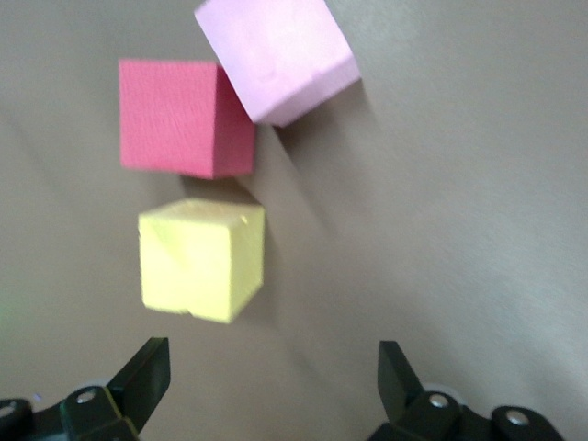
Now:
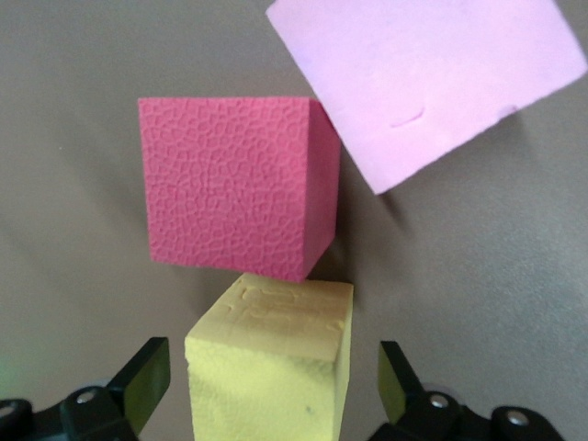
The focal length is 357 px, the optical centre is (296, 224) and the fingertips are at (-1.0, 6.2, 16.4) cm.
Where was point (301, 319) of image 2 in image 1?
[219, 215]
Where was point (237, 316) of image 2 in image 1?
[177, 211]
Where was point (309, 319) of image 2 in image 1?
[224, 215]
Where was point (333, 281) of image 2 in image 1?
[251, 204]
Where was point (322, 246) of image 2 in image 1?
[236, 169]
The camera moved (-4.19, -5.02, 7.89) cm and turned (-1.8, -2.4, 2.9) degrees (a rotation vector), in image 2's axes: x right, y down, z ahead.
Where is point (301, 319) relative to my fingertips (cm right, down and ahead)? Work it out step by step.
Match in image 1: (219, 215)
Lens distortion: small
Corrected for the turn = (219, 215) rotated by (1.8, 2.4, -2.9) degrees = (234, 207)
Disparity in y = 207 - 319 = -112 px
Pixels from centre = 207 - 224 = -17 px
Depth = (focal length · move down - pixels from centre · move ahead) / disparity = (357 · (-5.02) - (-17) · 7.89) / (-112) = (-1792.14 - (-134.13)) / (-112) = -1658.01 / (-112) = 14.8 cm
Right of the camera = (x - centre x) · depth / focal length = (301 - 296) · 14.8 / 357 = 0.2 cm
Down from the camera = (y - centre y) · depth / focal length = (319 - 224) · 14.8 / 357 = 3.9 cm
Offset = (right, down, depth) - fingertips = (0.2, 3.9, 14.8) - (-1.0, 6.2, 16.4) = (1.2, -2.3, -1.6) cm
Between the fingers? no
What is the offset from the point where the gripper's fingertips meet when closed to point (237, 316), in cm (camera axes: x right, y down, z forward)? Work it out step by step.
Match in image 1: (177, 211)
Lens distortion: small
Corrected for the turn = (177, 211) rotated by (1.8, 2.4, -2.9) degrees = (192, 206)
Disparity in y = 206 - 316 = -110 px
Pixels from centre = 206 - 224 = -18 px
Depth = (focal length · move down - pixels from centre · move ahead) / disparity = (357 · (-5.02) - (-18) · 7.89) / (-110) = (-1792.14 - (-142.02)) / (-110) = -1650.12 / (-110) = 15.0 cm
Right of the camera = (x - centre x) · depth / focal length = (237 - 296) · 15.0 / 357 = -2.5 cm
Down from the camera = (y - centre y) · depth / focal length = (316 - 224) · 15.0 / 357 = 3.9 cm
Offset = (right, down, depth) - fingertips = (-2.5, 3.9, 15.0) - (-1.0, 6.2, 16.4) = (-1.5, -2.3, -1.4) cm
Between the fingers? no
